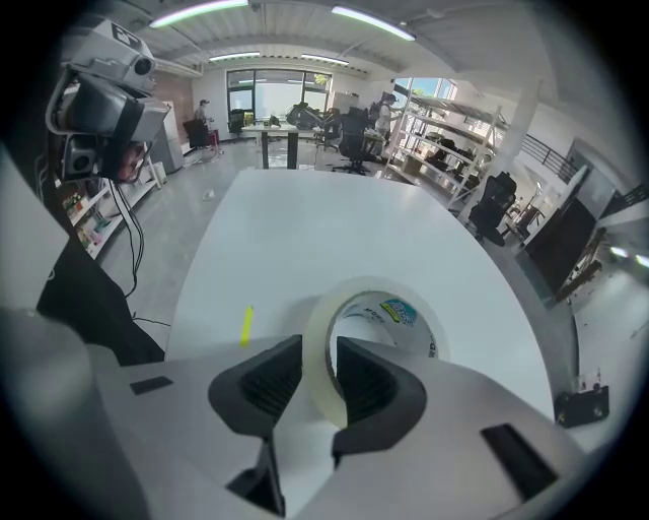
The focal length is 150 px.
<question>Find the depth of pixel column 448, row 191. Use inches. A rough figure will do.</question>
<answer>Estimated at 107 in.</answer>
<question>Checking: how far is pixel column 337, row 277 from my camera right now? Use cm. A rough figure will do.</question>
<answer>Looks like 19 cm.</answer>
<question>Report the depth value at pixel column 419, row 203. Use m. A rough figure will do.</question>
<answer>It's 0.36 m away.</answer>
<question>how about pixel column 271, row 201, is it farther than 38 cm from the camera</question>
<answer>No.</answer>
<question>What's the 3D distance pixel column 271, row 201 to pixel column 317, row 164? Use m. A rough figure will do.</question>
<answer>Approximately 3.10 m.</answer>
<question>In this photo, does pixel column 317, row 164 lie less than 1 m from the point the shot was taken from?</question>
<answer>No.</answer>
